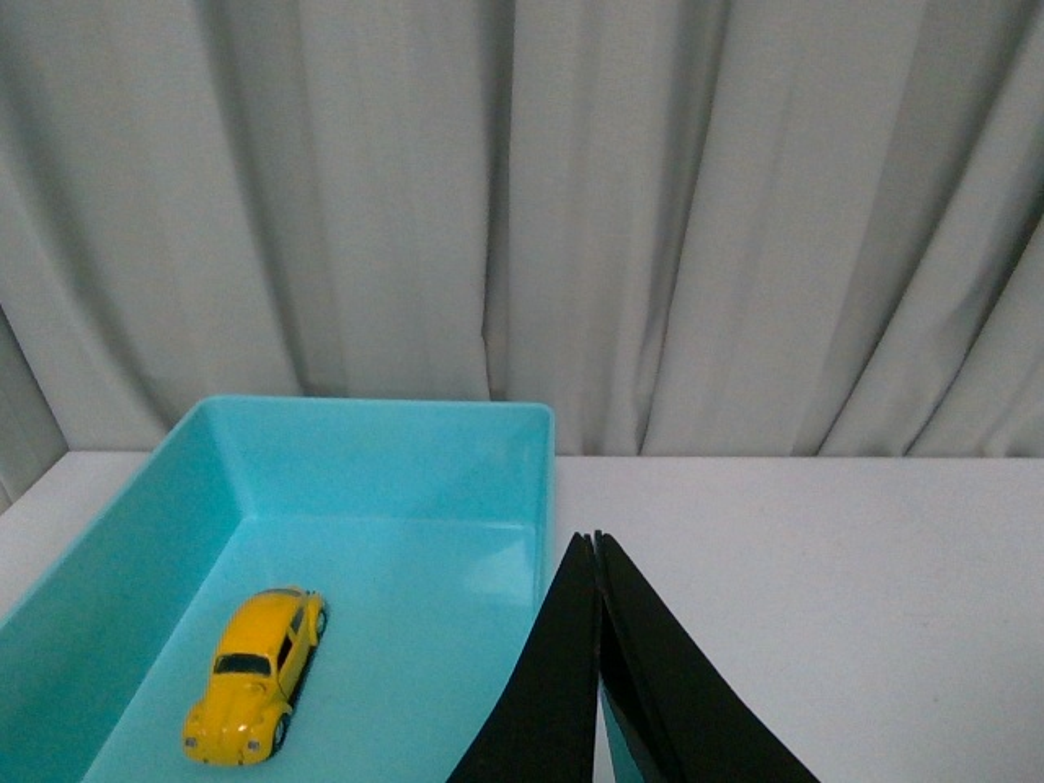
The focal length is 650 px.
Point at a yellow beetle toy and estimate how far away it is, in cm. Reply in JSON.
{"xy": [258, 679], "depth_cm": 32.9}
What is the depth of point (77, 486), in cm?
51.1
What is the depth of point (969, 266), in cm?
45.5
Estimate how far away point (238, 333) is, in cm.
47.3
